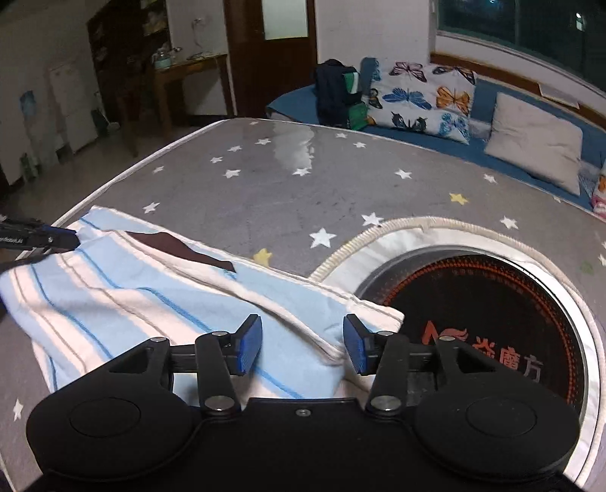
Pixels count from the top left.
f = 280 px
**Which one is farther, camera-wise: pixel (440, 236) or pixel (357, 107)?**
Pixel (357, 107).

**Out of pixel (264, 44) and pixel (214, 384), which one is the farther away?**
Pixel (264, 44).

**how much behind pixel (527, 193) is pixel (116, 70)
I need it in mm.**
Approximately 2527 mm.

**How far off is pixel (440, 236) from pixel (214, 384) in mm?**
Approximately 279 mm.

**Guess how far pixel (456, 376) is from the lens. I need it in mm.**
Approximately 63 mm.

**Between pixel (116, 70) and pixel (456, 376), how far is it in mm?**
Approximately 4842 mm.

